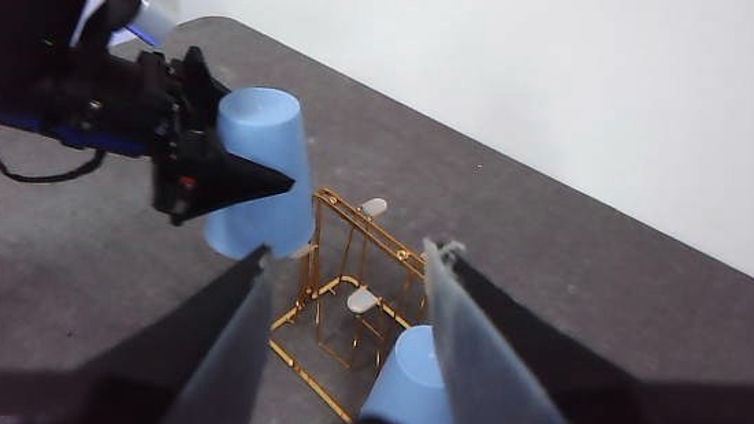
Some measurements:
For the fingertips to be even with the pale blue plastic cup near 259,118, the arm must advance 293 mm.
The pale blue plastic cup near 259,118 is positioned to the gripper's left.
